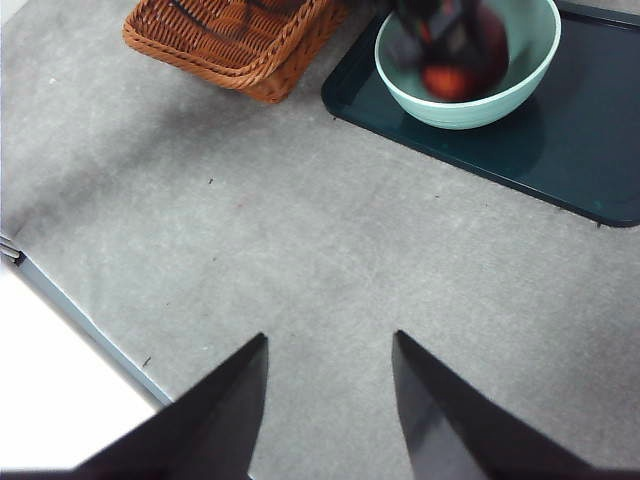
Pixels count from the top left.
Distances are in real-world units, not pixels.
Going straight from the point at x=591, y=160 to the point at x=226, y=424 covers 30.2 centimeters.
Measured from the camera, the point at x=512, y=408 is 25.9 centimeters away.
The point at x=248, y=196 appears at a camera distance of 38.1 centimeters.
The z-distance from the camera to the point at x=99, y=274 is 39.4 centimeters.
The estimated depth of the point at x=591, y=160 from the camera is 30.1 centimeters.
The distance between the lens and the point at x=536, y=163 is 31.2 centimeters.
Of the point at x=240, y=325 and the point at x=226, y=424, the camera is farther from the point at x=240, y=325.
